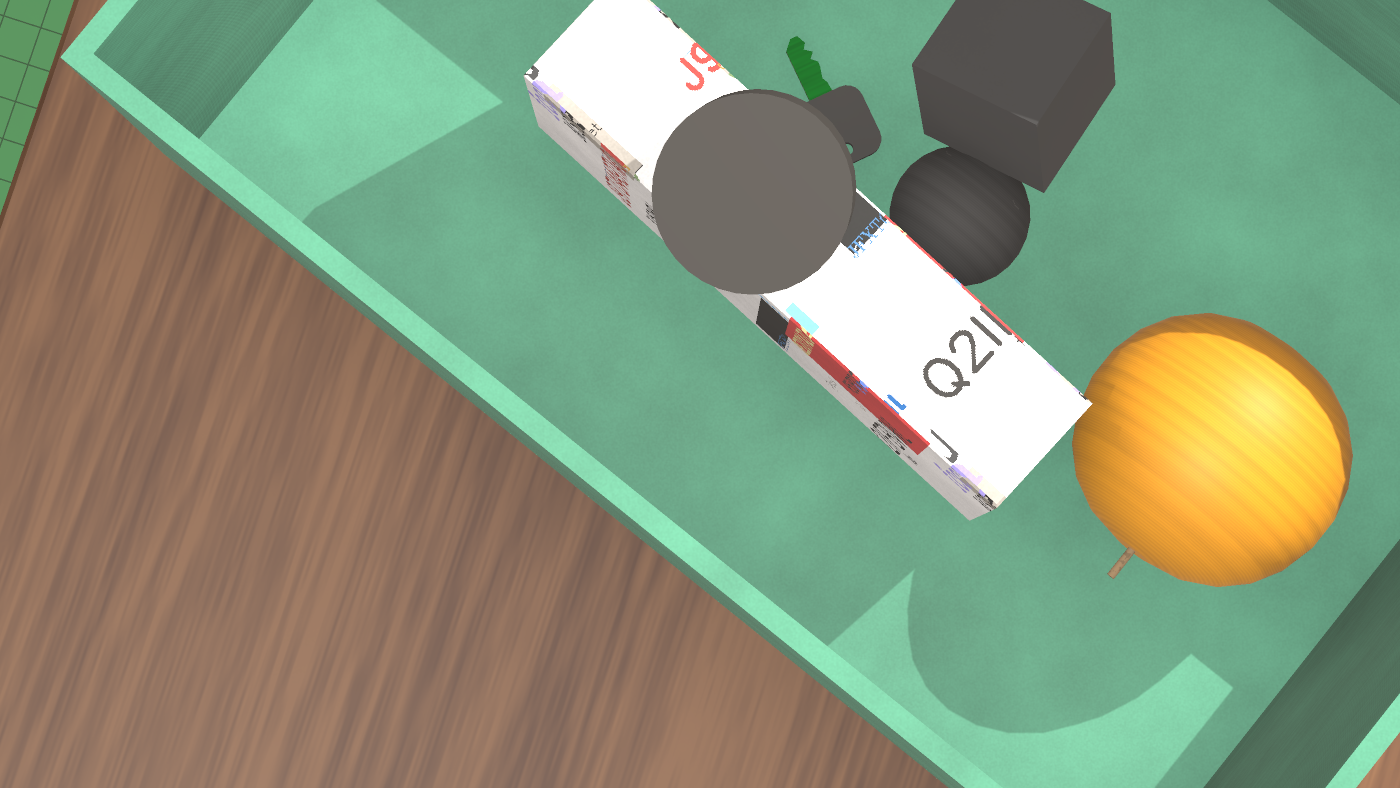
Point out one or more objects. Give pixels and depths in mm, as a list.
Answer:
- cap [754, 191]: 906 mm
- box [850, 308]: 932 mm

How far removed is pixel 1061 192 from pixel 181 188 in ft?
0.900

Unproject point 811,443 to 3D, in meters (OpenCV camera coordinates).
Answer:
(0.034, 0.015, 1.023)

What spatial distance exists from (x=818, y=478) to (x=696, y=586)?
50 mm

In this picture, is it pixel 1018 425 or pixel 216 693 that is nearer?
pixel 1018 425

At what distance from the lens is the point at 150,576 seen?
1022 mm

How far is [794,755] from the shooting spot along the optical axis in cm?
101.8

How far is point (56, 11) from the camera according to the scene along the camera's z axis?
1937 mm

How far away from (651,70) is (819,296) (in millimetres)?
80

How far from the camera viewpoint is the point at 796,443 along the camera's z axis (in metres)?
1.023

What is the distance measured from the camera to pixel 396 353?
1027 millimetres

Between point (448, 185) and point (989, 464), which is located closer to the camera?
point (989, 464)

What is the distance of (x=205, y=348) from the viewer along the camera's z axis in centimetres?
102.7

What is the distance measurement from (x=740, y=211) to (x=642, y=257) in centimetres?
12.4

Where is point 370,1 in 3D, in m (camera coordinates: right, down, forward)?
(-0.103, -0.123, 1.033)

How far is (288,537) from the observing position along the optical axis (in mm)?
1023

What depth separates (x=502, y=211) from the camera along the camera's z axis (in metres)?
1.028

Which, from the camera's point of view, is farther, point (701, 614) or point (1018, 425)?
point (701, 614)
